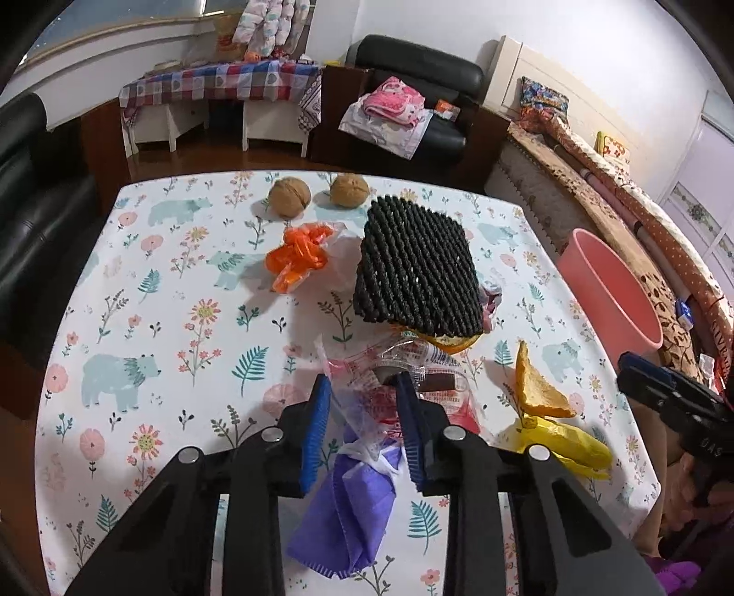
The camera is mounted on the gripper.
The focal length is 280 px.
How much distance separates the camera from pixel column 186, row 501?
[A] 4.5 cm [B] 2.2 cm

A

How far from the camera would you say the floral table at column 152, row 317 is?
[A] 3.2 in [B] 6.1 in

B

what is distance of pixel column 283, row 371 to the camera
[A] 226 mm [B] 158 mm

B

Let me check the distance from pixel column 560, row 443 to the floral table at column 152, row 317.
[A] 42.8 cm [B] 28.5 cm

B

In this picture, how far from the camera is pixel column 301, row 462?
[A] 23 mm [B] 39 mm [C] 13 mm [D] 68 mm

D

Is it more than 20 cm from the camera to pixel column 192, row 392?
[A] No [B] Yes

A

